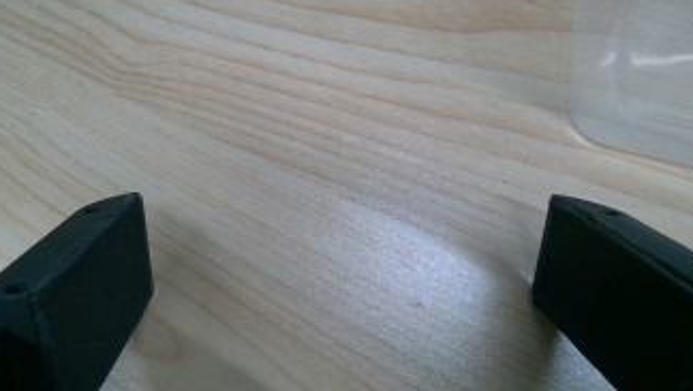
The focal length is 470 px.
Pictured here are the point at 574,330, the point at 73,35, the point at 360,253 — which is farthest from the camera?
the point at 73,35

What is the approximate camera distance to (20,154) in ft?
0.36

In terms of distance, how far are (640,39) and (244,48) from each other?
4.56 inches

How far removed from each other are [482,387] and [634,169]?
6.9cm

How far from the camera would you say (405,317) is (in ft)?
0.33

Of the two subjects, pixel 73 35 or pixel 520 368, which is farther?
pixel 73 35

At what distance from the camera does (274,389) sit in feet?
0.30

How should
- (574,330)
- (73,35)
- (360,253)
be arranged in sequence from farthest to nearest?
(73,35) → (360,253) → (574,330)

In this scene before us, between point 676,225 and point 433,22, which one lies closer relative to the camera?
point 676,225

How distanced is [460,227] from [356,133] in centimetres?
3.5

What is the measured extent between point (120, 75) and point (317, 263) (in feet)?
0.25

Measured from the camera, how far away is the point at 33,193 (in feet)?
0.35

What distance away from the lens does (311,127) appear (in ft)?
0.40

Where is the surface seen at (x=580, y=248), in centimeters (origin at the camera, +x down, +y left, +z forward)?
(0.9, -4.0, 8.3)

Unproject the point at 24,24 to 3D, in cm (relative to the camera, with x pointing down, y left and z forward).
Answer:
(-5.1, 9.5, 12.9)

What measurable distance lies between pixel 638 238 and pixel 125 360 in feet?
0.32

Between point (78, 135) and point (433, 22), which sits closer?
point (78, 135)

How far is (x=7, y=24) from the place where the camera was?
0.422 ft

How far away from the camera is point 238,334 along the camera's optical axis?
0.10 meters

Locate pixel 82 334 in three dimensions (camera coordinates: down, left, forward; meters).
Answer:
(0.020, 0.039, 0.064)

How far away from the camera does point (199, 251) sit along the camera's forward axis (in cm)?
10.4

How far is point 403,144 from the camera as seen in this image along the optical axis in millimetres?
121

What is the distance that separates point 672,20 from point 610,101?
0.04 m
